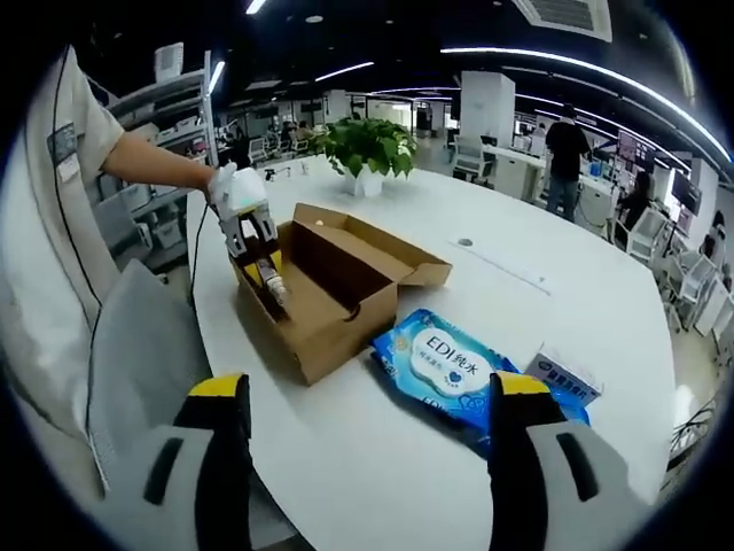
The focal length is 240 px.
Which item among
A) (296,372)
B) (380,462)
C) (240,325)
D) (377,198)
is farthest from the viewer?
(377,198)

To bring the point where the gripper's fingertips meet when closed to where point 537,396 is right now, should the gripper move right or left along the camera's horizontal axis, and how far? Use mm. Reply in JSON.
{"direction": "right", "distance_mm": 59}

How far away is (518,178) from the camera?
244.8cm

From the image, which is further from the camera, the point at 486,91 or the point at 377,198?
the point at 486,91

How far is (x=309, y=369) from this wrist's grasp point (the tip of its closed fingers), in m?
0.163

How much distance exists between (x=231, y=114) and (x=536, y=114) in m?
7.845

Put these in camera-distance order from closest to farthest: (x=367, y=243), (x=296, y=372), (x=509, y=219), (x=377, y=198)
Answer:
(x=296, y=372) → (x=367, y=243) → (x=509, y=219) → (x=377, y=198)

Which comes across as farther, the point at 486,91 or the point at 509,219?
the point at 486,91

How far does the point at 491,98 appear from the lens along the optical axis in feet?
12.186

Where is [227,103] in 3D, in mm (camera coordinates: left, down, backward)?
(3691, -4405, -4401)

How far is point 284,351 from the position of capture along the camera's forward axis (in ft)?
1.058

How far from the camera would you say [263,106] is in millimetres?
4905

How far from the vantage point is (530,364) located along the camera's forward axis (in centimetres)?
24.2

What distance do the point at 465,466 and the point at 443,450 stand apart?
1.33 inches

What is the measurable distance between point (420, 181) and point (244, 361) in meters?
0.995

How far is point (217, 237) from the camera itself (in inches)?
25.56

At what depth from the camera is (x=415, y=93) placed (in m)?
5.028

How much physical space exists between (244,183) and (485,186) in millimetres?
3476

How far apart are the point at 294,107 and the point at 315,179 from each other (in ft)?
19.745

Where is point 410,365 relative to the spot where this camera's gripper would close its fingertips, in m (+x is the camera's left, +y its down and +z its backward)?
(-0.038, 0.056, -0.140)

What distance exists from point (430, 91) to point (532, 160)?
3968 mm

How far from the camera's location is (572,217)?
6.238 ft

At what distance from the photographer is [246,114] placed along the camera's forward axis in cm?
481.7

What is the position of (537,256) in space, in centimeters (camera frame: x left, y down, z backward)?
(-43.9, -3.9, -51.5)

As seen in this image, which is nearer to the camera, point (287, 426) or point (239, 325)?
point (287, 426)

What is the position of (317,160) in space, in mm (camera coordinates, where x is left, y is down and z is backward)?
(378, -826, -1633)

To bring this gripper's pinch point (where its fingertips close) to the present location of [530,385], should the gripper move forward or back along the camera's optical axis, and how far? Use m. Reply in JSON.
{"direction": "back", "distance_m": 0.047}
